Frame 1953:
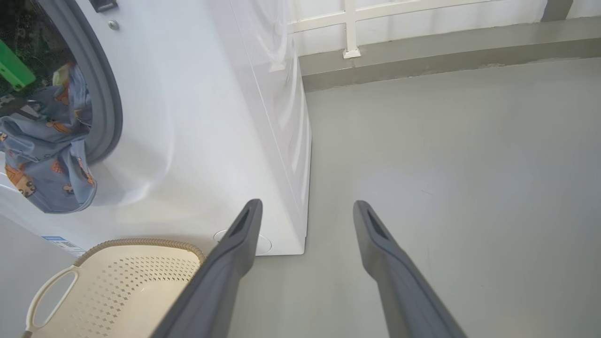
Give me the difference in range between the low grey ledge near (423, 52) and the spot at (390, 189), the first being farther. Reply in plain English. Around 29.3 cm deeper.
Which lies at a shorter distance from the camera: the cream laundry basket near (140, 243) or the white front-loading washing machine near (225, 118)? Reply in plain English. That would be the white front-loading washing machine.
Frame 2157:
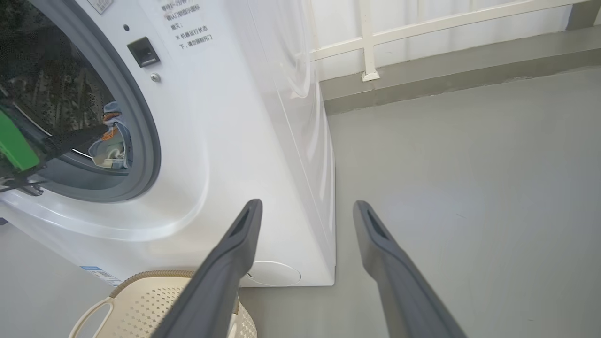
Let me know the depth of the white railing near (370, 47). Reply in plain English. Around 80.4 cm.
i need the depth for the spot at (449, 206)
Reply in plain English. It's roughly 48.7 cm from the lens.
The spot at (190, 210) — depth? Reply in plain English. The camera is 31.9 cm from the spot at (190, 210).
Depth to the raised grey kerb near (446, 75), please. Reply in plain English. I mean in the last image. Roughly 77.2 cm.
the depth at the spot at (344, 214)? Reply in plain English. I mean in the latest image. Roughly 55.1 cm from the viewpoint.
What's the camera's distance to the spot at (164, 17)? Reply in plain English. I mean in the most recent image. It's about 15.7 cm away.
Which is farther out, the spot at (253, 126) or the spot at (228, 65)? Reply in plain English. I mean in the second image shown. The farther one is the spot at (253, 126).
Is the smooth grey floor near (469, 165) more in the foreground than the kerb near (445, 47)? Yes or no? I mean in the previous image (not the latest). yes
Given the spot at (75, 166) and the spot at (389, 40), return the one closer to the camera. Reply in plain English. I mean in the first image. Pretty sure it's the spot at (75, 166).
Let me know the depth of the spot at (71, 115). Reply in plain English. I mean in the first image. It's about 28.8 cm away.
